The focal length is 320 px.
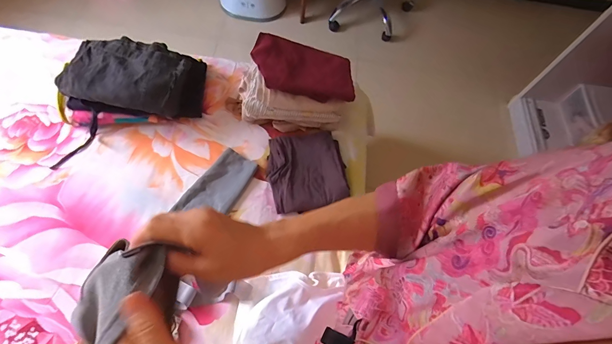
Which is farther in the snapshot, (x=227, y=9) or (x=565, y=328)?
(x=227, y=9)

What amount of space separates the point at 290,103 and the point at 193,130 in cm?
30.2

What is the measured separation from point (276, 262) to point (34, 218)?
2.558ft

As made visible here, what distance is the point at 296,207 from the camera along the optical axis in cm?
83.3

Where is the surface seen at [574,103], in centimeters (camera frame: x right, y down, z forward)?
(135.0, -34.5, 159.8)

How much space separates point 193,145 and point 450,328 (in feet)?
2.672

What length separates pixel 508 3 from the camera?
2.122 metres

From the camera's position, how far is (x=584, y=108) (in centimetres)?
157.2

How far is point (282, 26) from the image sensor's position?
193.7 cm

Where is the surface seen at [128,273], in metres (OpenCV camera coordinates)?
(-0.141, 0.081, 0.253)

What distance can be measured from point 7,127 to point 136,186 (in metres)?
0.415

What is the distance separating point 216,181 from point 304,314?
0.405m

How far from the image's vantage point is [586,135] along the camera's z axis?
4.614 ft

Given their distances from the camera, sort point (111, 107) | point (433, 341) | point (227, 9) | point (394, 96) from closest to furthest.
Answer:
point (433, 341), point (111, 107), point (227, 9), point (394, 96)

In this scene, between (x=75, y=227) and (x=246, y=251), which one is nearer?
(x=246, y=251)

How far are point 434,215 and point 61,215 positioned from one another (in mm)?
864

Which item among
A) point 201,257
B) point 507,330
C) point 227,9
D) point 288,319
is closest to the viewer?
point 507,330

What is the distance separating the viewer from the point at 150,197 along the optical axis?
2.662 ft

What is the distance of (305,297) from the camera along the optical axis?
706 millimetres

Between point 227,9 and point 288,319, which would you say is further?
point 227,9

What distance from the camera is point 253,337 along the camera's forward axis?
2.106 ft

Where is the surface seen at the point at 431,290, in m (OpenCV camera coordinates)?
(0.116, 0.110, 0.293)

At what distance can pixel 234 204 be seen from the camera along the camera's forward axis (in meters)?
0.828
